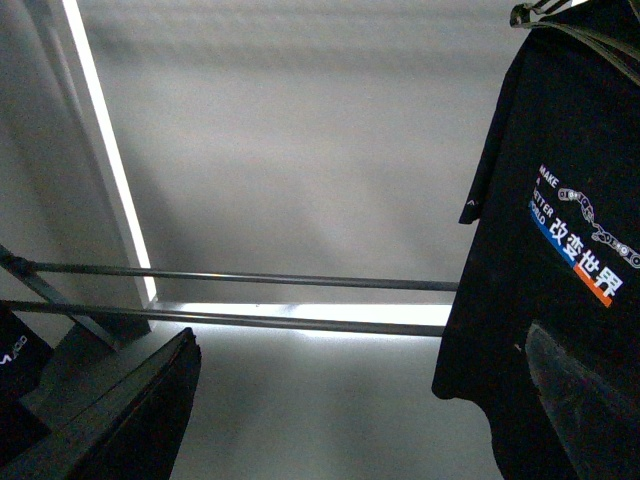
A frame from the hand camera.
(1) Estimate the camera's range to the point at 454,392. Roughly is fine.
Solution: 35 inches
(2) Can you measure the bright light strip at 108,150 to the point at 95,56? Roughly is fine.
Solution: 12 inches
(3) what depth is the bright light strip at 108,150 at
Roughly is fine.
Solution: 53 inches
